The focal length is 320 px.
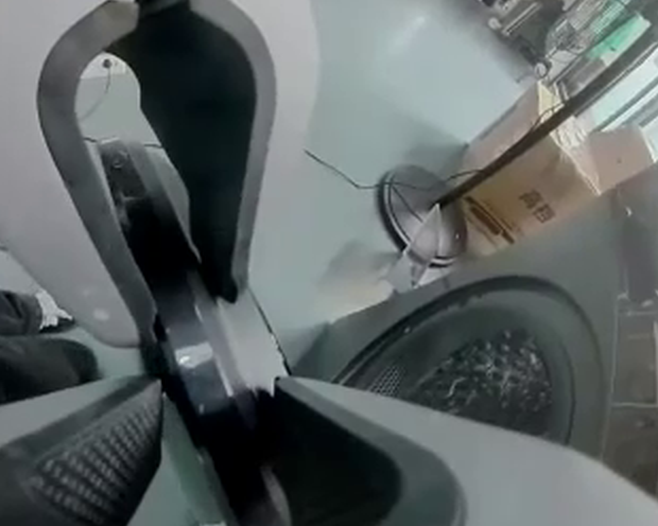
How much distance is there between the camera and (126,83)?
31.36 inches

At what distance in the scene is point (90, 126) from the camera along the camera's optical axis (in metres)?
0.698

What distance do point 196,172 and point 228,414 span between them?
0.082 m

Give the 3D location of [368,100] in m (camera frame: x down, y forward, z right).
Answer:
(-0.750, 1.446, 0.218)

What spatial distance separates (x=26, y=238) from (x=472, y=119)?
85.57 inches

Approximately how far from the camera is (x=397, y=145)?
4.598 ft

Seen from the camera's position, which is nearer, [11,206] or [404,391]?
[11,206]

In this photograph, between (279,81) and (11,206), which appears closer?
(11,206)

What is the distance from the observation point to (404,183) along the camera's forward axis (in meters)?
1.236

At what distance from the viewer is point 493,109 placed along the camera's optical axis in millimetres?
2054

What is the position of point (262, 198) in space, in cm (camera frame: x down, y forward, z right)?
(-2.2, 10.4, -2.2)

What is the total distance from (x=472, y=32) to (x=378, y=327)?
330.3 centimetres

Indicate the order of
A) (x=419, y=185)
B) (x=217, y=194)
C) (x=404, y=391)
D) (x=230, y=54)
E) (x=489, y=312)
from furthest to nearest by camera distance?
(x=419, y=185), (x=404, y=391), (x=489, y=312), (x=217, y=194), (x=230, y=54)

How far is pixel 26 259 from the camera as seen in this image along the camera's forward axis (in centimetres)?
5.4

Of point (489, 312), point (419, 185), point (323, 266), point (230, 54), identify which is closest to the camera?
point (230, 54)

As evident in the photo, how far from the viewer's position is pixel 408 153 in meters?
1.412

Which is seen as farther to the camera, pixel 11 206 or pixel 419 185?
pixel 419 185

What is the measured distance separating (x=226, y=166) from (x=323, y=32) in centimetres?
189.2

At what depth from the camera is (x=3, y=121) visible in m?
0.038

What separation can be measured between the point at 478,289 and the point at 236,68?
1.614ft

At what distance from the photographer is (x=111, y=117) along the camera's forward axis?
74.1cm

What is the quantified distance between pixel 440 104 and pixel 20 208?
201.9 cm

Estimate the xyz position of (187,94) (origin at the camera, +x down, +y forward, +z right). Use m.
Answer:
(-0.059, 0.094, -0.046)
